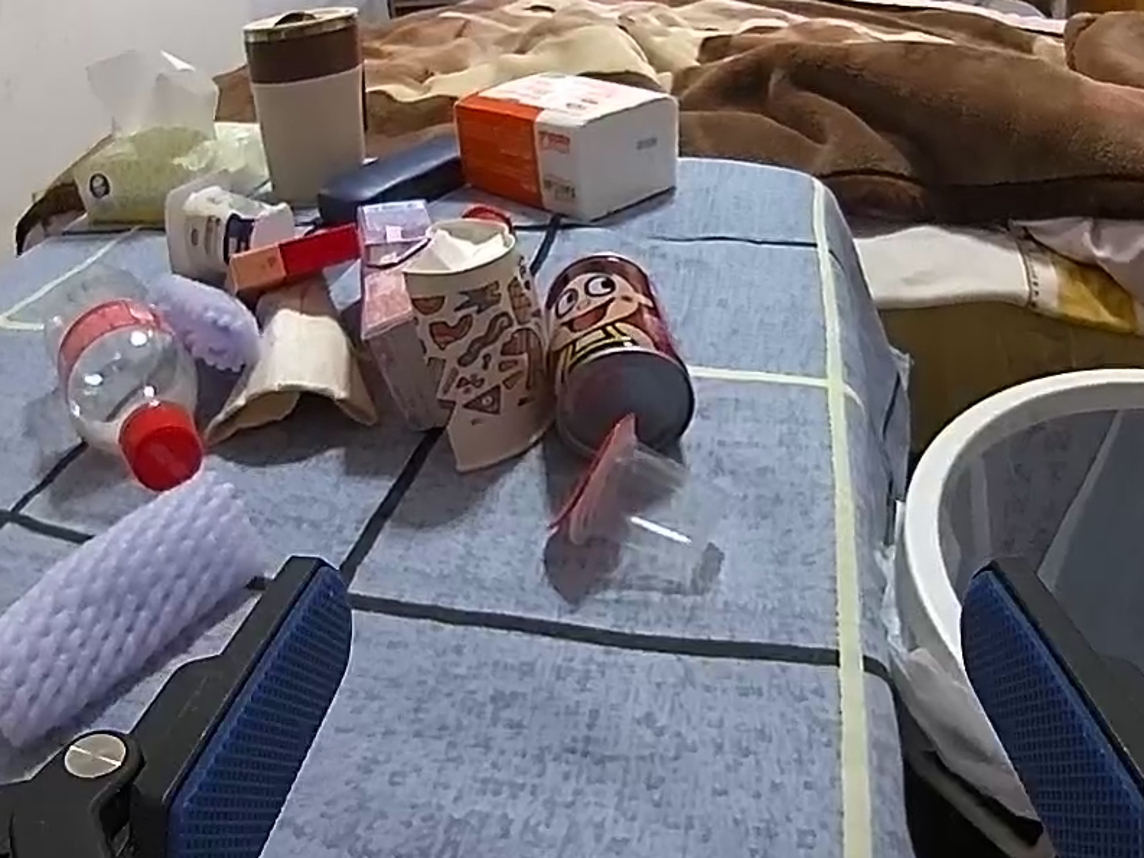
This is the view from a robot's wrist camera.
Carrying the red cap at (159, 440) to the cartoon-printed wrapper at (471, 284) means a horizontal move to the right in the frame.
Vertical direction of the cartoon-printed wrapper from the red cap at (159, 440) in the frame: up
